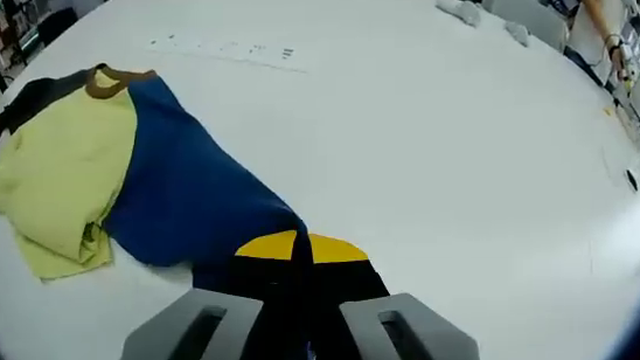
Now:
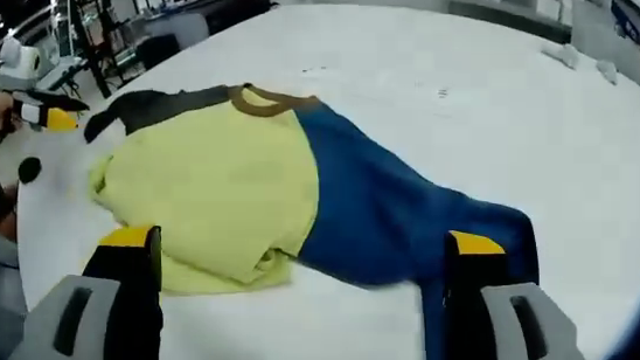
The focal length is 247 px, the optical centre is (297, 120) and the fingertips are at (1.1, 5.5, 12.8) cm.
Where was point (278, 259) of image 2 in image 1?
[101, 238]
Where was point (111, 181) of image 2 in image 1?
out of view
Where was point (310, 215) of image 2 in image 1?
[113, 190]
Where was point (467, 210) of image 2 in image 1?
[250, 197]
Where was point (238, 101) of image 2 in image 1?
[91, 84]
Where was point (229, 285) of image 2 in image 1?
[73, 266]
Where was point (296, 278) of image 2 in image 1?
[115, 258]
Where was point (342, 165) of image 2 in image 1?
[158, 141]
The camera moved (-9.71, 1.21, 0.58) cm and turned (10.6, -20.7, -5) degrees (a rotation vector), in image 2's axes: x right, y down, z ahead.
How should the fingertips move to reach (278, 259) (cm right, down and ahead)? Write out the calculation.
Match in image 1: (101, 238)
Lens distortion: too large to triangulate
Depth by eye ≈ 16.1 cm
Right of the camera ≈ -1.4 cm
Down from the camera ≈ 10.2 cm
Offset = (right, down, depth) − fingertips = (-1.4, 10.2, 16.1) − (1.1, 5.5, 12.8) = (-2.5, 4.7, 3.3) cm
Would the fingertips close on that exact spot? no
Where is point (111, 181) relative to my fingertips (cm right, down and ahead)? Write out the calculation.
Match in image 1: out of view, so can't triangulate
Depth by eye ≈ 20.7 cm
Right of the camera ≈ -20.3 cm
Down from the camera ≈ 6.7 cm
Offset = (right, down, depth) − fingertips = (-20.3, 6.7, 20.7) − (1.1, 5.5, 12.8) = (-21.4, 1.2, 7.9) cm
Would the fingertips close on that exact spot? no
